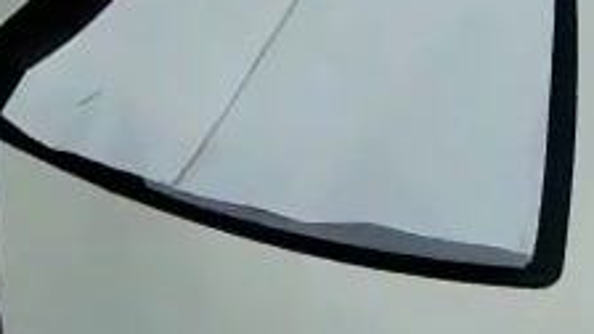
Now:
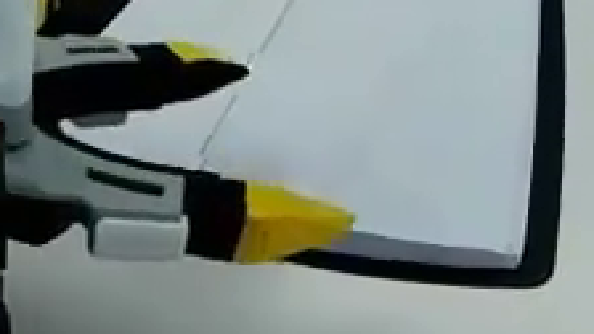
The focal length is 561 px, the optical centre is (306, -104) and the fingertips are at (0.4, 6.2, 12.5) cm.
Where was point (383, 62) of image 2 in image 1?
[396, 55]
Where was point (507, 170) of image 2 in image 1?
[519, 169]
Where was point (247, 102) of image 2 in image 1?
[257, 88]
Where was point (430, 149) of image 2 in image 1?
[444, 145]
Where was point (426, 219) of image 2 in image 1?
[437, 215]
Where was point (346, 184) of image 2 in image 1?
[356, 178]
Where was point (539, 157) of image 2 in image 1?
[551, 157]
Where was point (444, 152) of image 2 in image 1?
[457, 148]
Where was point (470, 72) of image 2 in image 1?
[484, 70]
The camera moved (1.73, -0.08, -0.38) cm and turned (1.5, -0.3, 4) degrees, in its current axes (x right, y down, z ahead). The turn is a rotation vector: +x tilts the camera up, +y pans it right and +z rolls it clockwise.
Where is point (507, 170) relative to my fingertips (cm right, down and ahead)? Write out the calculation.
In image 1: (519, 169)
Lens distortion: too large to triangulate
Estimated depth ≈ 23.4 cm
Right of the camera ≈ 9.7 cm
Down from the camera ≈ 13.2 cm
From the fingertips = (right, down, depth) - fingertips = (9.7, 13.2, 23.4) - (0.4, 6.2, 12.5) = (9.3, 7.0, 10.9) cm
Between the fingers? no
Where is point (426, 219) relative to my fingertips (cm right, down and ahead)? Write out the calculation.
In image 1: (437, 215)
Lens distortion: too large to triangulate
Estimated depth ≈ 22.3 cm
Right of the camera ≈ 5.5 cm
Down from the camera ≈ 14.8 cm
From the fingertips = (right, down, depth) - fingertips = (5.5, 14.8, 22.3) - (0.4, 6.2, 12.5) = (5.1, 8.6, 9.8) cm
Between the fingers? no
